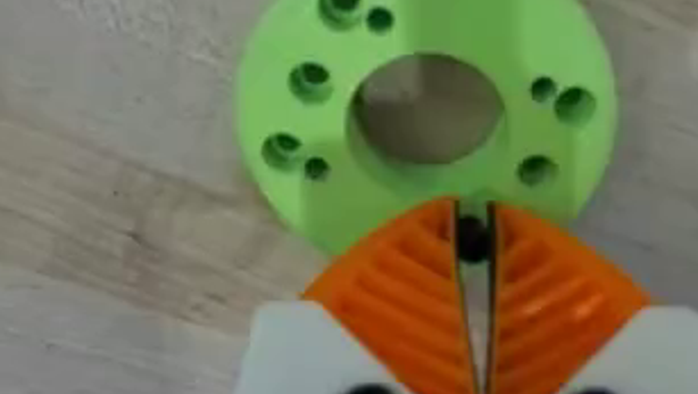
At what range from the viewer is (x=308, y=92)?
19.6 cm

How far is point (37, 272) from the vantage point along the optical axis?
0.817 ft

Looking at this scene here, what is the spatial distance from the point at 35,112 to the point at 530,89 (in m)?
0.126

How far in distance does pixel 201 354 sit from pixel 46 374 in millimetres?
48

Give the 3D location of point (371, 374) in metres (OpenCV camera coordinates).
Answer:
(0.004, 0.031, 0.145)

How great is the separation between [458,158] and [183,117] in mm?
72

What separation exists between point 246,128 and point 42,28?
2.26 inches

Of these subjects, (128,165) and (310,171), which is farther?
(128,165)

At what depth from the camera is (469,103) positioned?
20.9 cm

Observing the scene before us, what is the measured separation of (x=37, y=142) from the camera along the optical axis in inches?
8.99

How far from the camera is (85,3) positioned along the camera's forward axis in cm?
20.8

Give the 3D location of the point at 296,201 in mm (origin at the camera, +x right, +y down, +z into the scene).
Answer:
(-12, 1, 207)

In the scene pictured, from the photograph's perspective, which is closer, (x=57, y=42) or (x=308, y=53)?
(x=308, y=53)

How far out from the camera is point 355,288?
17.1 centimetres

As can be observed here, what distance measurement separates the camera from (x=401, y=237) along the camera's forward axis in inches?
7.10

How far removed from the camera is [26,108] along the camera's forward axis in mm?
224

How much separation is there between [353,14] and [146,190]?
0.081 m

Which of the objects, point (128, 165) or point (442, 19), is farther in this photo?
point (128, 165)

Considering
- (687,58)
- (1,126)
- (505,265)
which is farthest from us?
(1,126)

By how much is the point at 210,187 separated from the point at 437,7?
3.35 inches

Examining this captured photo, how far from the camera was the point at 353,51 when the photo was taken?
0.186m

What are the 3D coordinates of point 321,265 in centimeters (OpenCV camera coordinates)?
(-0.7, 1.9, 24.1)

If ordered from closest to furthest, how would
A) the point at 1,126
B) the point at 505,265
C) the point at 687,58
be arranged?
the point at 505,265 → the point at 687,58 → the point at 1,126
